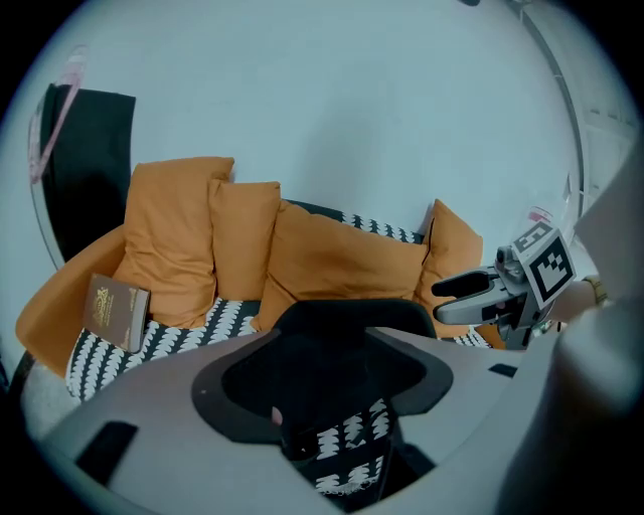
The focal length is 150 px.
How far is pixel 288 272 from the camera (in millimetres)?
379

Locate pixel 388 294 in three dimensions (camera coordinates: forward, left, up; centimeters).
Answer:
(42.7, -19.9, -11.2)

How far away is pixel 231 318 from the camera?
1.200 ft

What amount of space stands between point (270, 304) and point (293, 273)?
0.352ft

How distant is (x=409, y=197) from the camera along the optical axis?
507 mm

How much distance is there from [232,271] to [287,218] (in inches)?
8.14

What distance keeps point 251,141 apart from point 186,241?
0.35 m

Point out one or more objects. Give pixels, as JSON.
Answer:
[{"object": "plain light wall", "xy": [331, 102]}]

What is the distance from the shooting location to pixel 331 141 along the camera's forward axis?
1.317 feet

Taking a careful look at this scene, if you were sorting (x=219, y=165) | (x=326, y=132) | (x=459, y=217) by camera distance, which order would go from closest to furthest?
(x=219, y=165) < (x=326, y=132) < (x=459, y=217)

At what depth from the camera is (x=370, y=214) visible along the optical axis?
0.54m

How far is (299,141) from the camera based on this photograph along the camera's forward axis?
395mm

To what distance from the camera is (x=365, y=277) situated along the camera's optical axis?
1.296 ft

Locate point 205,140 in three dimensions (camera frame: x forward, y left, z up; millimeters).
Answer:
(347, 380, 381)

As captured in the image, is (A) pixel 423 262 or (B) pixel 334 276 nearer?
(B) pixel 334 276

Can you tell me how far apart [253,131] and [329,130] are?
23.5 centimetres

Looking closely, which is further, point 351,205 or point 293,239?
point 351,205

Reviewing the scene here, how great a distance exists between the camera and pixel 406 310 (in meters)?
0.26
